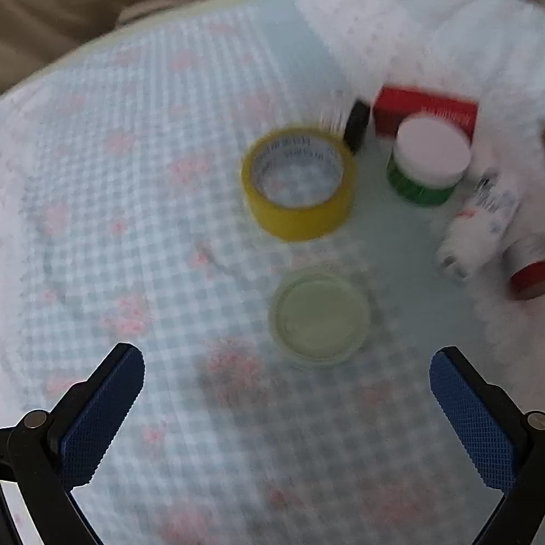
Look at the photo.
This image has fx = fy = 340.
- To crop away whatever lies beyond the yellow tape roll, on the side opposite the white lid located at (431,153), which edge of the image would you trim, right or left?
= left
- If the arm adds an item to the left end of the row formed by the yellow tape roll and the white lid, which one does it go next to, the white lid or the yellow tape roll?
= the yellow tape roll
